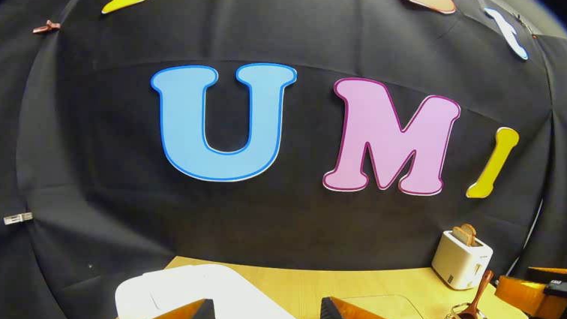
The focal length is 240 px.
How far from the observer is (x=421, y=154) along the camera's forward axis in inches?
21.98

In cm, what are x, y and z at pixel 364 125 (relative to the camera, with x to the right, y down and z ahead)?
(18.8, -9.4, 53.9)

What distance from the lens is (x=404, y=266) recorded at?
26.82 inches

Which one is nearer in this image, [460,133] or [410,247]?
[460,133]

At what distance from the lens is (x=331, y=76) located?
51.3 centimetres

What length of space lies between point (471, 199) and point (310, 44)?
0.694 metres

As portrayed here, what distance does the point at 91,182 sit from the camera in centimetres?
55.6

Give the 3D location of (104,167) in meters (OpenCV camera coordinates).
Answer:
(-0.504, 0.001, 0.549)

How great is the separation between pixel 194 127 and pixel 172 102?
0.092 meters

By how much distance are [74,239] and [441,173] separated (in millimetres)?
1127

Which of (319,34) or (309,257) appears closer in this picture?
(319,34)

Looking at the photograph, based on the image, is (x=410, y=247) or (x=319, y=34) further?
(x=410, y=247)

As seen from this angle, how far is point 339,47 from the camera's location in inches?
19.51

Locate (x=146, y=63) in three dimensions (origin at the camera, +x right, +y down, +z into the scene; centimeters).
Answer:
(-32.8, -28.9, 49.0)

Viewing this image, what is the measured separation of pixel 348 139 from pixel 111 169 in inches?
24.96

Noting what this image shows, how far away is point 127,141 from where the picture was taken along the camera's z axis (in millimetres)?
536

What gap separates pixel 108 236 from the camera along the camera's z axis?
0.590 m

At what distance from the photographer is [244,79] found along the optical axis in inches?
20.06

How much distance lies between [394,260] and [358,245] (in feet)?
0.570

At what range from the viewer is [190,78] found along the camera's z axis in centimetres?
50.4

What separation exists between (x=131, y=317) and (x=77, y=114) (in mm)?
632
